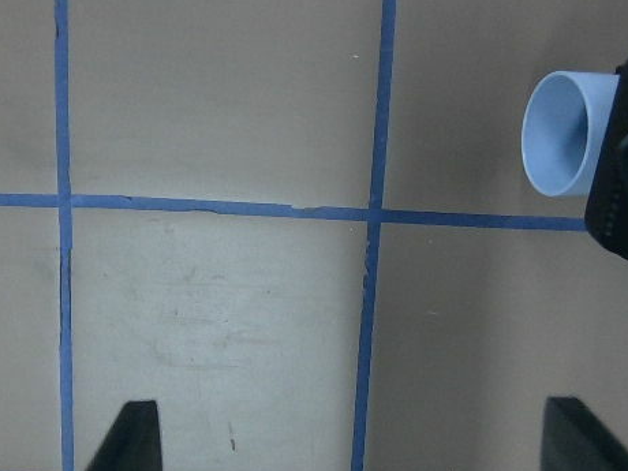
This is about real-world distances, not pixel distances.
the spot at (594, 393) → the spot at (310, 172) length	11 in
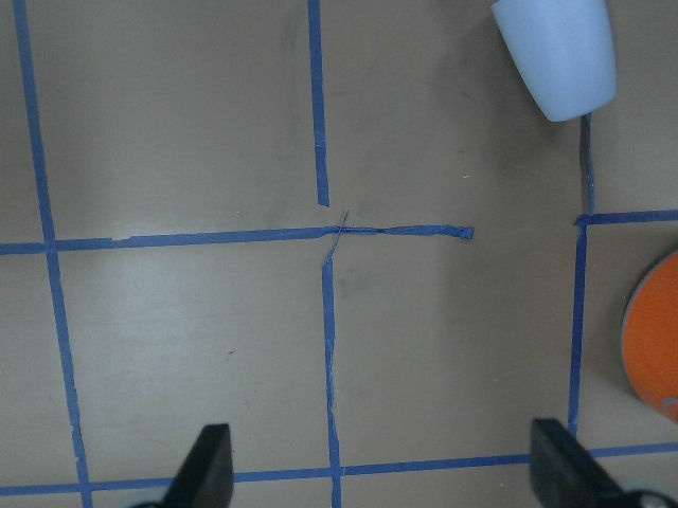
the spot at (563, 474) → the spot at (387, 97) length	14 in
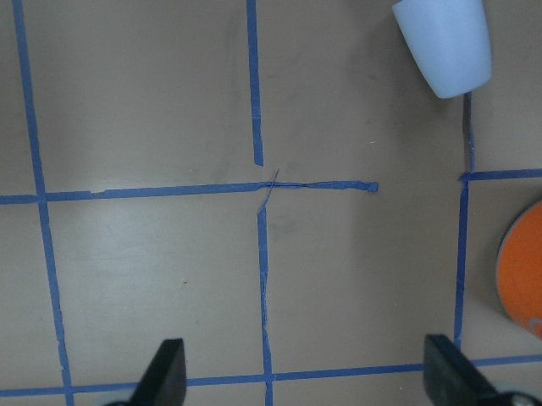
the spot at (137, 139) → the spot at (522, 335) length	20 in
